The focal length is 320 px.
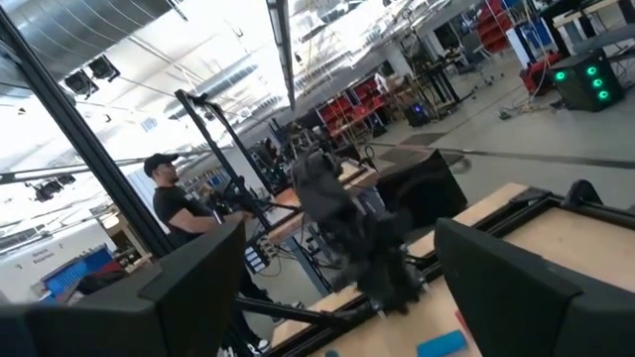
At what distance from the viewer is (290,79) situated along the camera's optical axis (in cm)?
452.2

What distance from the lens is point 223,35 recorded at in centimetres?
381.1

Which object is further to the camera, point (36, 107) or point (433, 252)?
point (36, 107)

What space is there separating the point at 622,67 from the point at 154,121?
529.7cm

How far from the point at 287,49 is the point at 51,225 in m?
3.83

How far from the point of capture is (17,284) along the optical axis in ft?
12.62

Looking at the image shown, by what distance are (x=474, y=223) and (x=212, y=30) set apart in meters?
3.68

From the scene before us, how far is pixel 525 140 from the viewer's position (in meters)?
3.15

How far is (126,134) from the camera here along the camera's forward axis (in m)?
4.30

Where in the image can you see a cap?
(159, 163)

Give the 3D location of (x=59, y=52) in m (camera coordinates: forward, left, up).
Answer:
(2.094, 1.684, 0.823)

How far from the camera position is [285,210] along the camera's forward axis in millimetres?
2150

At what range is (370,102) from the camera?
192.77 inches

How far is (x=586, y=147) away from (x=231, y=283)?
3.17 m

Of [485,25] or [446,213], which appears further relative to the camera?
[485,25]

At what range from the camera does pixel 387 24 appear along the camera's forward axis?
15.621 feet

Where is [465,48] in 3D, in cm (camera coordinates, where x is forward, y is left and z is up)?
(493.6, -232.4, 199.5)

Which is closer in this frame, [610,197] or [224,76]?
[610,197]
